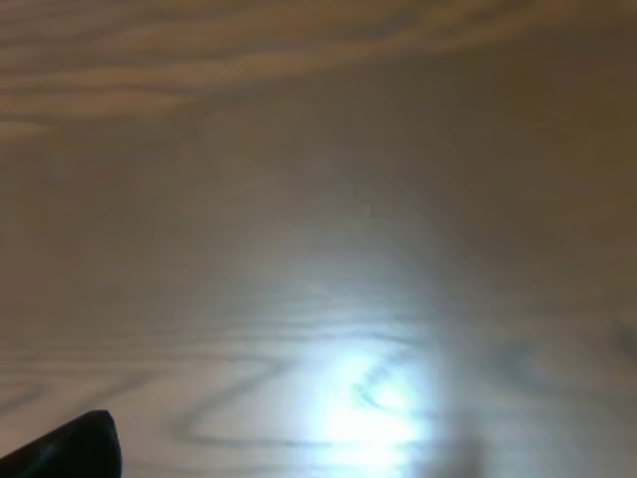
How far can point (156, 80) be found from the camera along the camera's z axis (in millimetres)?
357

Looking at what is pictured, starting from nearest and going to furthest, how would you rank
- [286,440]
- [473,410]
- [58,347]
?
1. [473,410]
2. [286,440]
3. [58,347]

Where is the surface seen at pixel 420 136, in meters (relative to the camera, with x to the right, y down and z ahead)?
(0.062, -0.061, 0.320)

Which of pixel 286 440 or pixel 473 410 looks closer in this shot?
pixel 473 410

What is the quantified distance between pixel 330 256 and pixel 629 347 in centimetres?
19.4

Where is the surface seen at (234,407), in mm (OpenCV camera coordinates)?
(-58, 119, 384)

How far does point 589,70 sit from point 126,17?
11.10 inches

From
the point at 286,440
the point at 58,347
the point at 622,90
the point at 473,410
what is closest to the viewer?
the point at 622,90

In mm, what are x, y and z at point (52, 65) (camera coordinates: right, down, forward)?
(-171, -112, 373)

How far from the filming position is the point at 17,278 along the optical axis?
41.0 centimetres

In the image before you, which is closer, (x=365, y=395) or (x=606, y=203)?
(x=606, y=203)

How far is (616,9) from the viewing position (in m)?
0.281

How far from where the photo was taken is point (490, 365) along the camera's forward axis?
332mm

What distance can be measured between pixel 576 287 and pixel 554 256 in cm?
2.4

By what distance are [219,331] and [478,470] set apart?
0.199 meters

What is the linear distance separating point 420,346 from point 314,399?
83 mm

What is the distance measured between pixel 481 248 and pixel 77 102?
0.914 ft

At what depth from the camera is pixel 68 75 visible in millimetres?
372

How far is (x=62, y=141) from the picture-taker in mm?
381

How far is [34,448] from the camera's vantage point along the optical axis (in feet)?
0.262

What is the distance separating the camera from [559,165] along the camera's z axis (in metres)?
0.302

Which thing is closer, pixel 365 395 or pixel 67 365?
pixel 365 395

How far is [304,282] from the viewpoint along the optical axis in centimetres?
35.5
